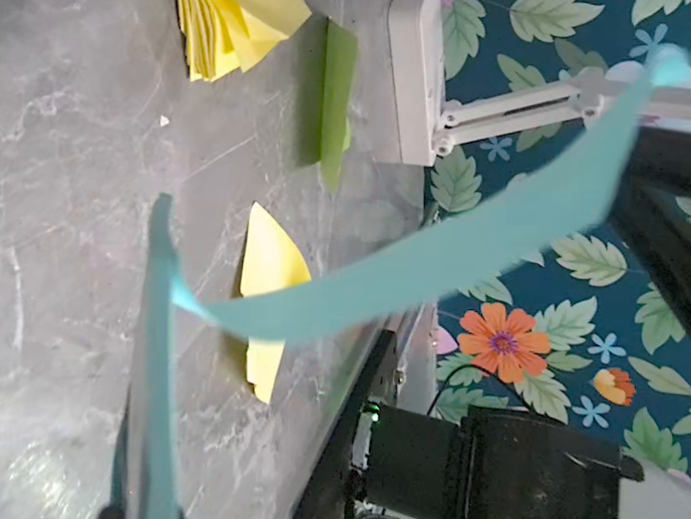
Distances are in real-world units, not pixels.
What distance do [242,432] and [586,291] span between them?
53.2cm

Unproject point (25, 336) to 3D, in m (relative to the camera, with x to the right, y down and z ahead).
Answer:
(-0.087, 0.021, 0.172)

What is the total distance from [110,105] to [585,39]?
0.576 m

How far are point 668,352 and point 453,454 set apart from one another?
39.1cm

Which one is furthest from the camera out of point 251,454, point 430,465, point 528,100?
point 528,100

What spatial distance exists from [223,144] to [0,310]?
132 millimetres

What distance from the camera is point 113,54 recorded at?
19.3 centimetres

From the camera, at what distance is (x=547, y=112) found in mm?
554

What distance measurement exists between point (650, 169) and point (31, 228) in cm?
16.7

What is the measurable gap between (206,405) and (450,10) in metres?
0.518

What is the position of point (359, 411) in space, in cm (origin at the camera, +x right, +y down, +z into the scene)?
(0.3, 9.5, 50.1)

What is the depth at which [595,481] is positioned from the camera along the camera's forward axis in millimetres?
445

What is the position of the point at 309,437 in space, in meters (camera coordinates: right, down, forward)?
(-0.027, 0.097, 0.428)

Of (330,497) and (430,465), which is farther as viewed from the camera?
(430,465)

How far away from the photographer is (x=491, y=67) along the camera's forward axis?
0.707 metres

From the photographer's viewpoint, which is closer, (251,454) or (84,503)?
(84,503)

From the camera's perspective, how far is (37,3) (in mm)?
157

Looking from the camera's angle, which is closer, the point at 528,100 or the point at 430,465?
the point at 430,465

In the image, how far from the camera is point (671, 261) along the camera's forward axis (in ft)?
0.708

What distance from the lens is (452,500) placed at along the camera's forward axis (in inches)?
18.35

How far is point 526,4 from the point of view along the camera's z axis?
26.51 inches

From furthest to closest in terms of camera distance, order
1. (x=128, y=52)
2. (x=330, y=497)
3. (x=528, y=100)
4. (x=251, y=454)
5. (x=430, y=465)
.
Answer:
(x=528, y=100) > (x=430, y=465) > (x=330, y=497) > (x=251, y=454) > (x=128, y=52)

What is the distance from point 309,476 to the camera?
1.427 feet
